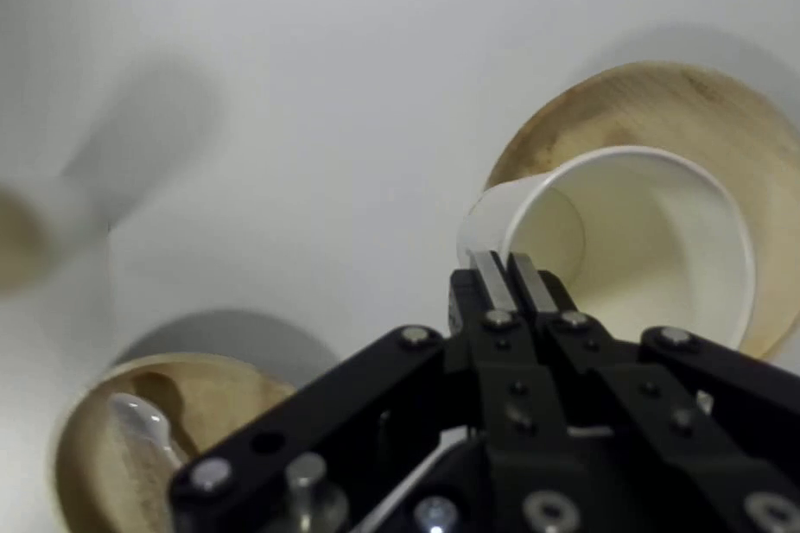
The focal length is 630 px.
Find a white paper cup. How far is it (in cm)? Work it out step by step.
Location: (11, 225)
Endpoints: (6, 181), (32, 284)
Span in pixels = sqrt((32 - 6)^2 + (284 - 181)^2) = 106 px
True span ≈ 6.7 cm
Distance = focal length * true span / span in pixels = 630 * 6.7 / 106 = 39.8 cm
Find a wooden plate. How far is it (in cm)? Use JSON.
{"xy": [672, 106], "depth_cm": 44.6}
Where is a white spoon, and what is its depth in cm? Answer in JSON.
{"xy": [142, 421], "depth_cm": 50.3}
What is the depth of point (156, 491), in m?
0.527
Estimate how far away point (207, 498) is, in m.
0.080
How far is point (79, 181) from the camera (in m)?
0.478
